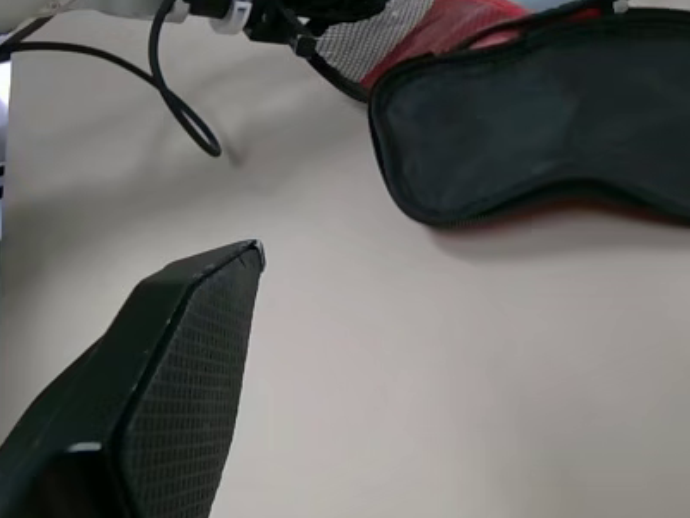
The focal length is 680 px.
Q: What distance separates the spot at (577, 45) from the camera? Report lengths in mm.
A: 413 mm
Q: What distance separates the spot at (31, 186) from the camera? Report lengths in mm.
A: 435 mm
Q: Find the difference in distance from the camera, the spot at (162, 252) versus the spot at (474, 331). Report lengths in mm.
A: 76 mm
